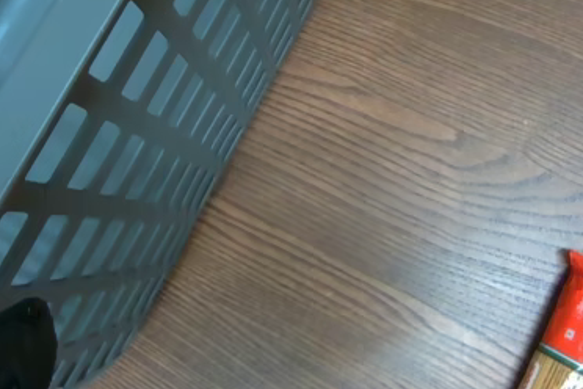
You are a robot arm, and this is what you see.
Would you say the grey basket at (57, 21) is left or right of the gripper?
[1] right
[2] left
2
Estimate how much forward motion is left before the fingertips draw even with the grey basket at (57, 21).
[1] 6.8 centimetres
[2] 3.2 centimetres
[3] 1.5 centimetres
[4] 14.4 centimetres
1
